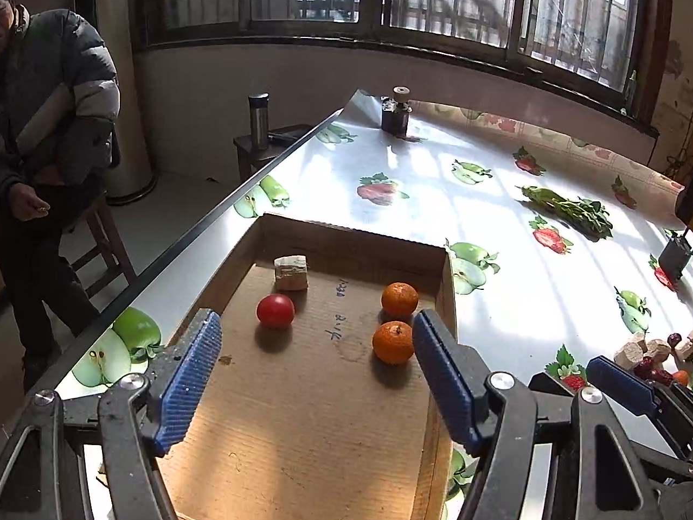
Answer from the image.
How wide should I open the fingers to get around the smooth red tomato?
1) 33 mm 2) 16 mm 3) 23 mm
Answer: 1)
Estimate the distance between the camera and the round orange mandarin.
1) 460 mm 2) 242 mm 3) 127 mm
Answer: 2)
Which is more close to camera, the pale beige rough-cut block or the grey puffer jacket?
1) the pale beige rough-cut block 2) the grey puffer jacket
Answer: 1)
How far is the pale beige rough-cut block at pixel (290, 273) located from the round orange mandarin at pixel (392, 342)?
1) 49 mm 2) 32 mm 3) 73 mm 4) 109 mm
Answer: 4)
Could you figure out which of the shallow brown cardboard tray and the smooth red tomato is farther away?
1) the shallow brown cardboard tray 2) the smooth red tomato
Answer: 2)
